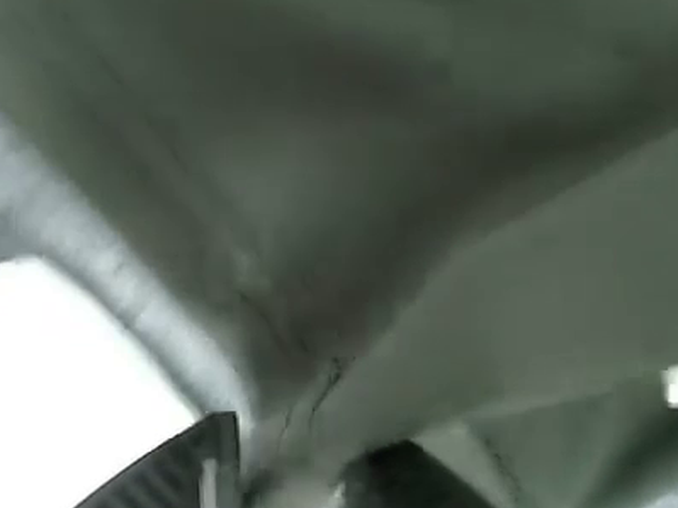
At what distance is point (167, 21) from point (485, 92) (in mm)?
56

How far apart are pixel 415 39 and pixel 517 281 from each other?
45mm

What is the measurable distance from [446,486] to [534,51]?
0.07 metres

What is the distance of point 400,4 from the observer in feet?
0.44

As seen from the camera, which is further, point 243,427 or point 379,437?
point 243,427

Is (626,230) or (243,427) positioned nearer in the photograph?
(626,230)

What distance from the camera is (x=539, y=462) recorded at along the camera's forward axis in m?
0.15

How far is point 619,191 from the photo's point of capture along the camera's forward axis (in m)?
0.13

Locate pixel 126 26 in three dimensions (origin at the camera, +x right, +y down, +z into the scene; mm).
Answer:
(-37, -39, 133)

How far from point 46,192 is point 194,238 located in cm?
2.8

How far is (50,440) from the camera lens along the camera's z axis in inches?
5.84

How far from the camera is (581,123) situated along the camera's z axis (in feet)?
0.46

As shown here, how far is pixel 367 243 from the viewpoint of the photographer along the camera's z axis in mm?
147

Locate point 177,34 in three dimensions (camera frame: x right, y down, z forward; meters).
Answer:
(-0.028, -0.038, 0.133)

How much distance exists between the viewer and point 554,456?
149 mm

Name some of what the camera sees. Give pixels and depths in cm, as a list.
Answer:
- olive cloth [425,152]: 14.1 cm

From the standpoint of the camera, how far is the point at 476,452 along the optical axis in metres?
0.15
